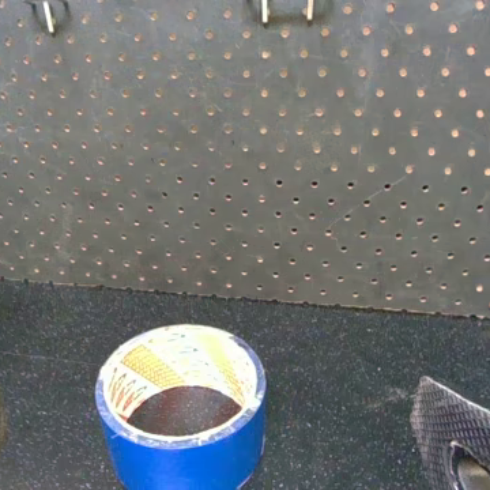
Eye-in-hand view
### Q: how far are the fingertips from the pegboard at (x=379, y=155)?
26.6 centimetres

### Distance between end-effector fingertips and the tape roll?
20.7 centimetres

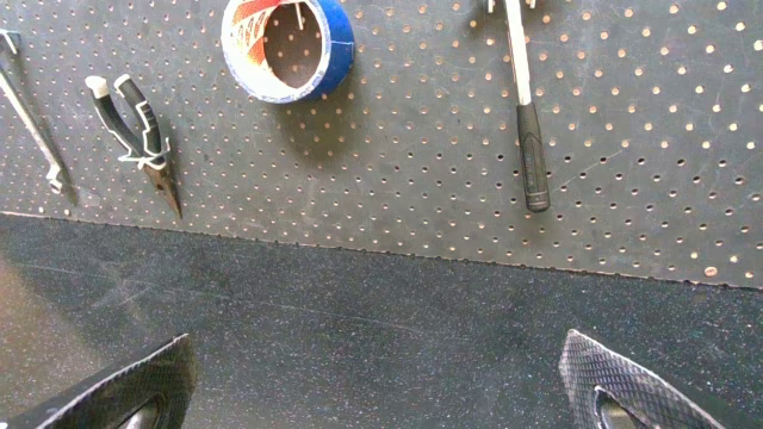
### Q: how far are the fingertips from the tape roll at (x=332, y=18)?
26.3 centimetres

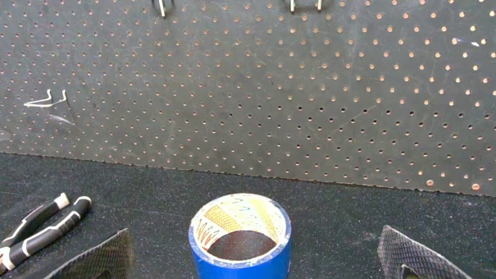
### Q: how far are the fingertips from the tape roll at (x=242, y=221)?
20.3 centimetres

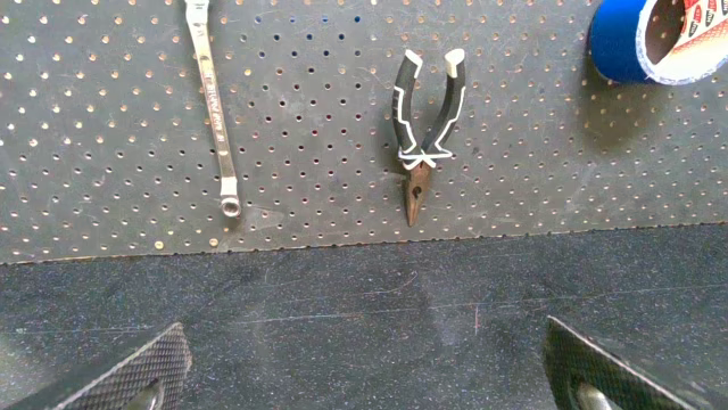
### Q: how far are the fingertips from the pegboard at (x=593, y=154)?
36.5 centimetres

